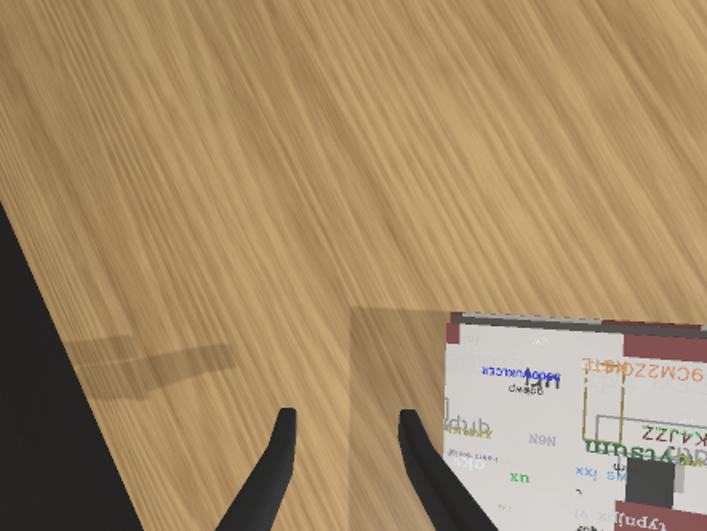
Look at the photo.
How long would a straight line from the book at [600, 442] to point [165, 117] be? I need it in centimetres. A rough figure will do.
28 centimetres
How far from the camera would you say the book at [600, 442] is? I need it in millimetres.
182 millimetres
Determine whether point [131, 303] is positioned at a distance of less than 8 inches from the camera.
no
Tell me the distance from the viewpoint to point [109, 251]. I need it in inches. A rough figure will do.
11 inches
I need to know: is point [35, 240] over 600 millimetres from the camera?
no
